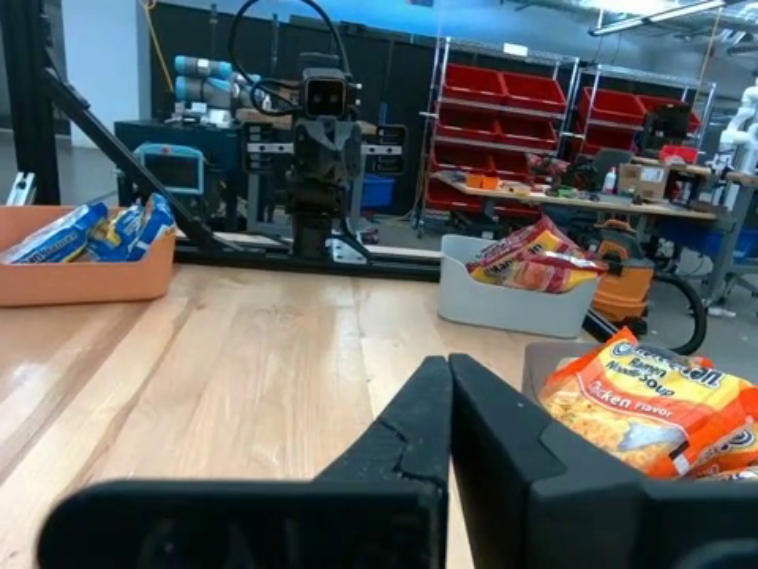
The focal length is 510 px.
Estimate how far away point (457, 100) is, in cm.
438.4
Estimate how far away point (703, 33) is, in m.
4.952
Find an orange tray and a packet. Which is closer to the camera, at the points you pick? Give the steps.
Orange tray: at (46, 283), depth ≈ 51.5 cm
Packet: at (656, 410), depth ≈ 31.5 cm
Comparison: 31.5 < 51.5
Closer: packet
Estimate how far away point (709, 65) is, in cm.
507.1
